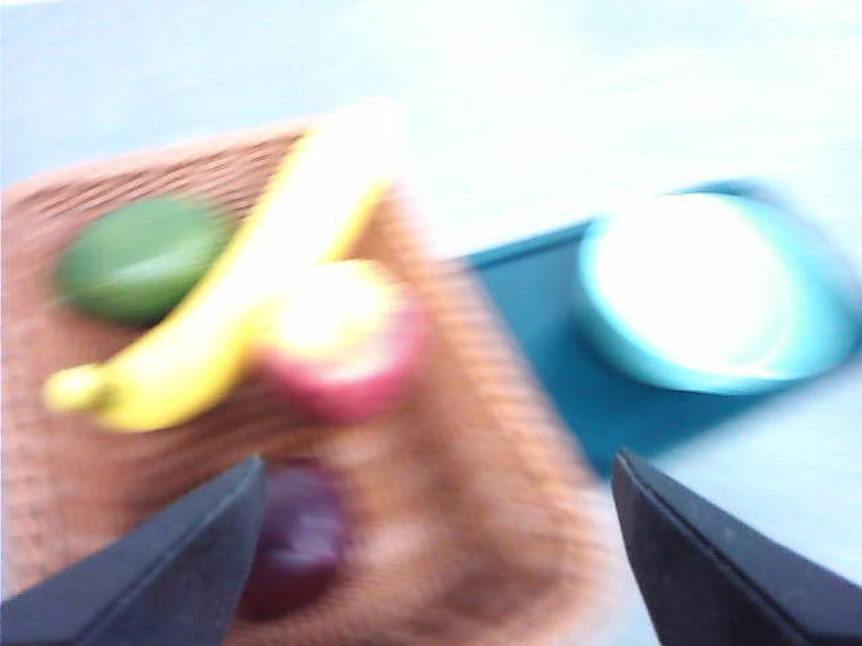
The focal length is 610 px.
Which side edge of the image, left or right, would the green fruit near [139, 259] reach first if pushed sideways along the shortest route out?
Left.
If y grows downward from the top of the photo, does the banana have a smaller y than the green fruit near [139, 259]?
No.
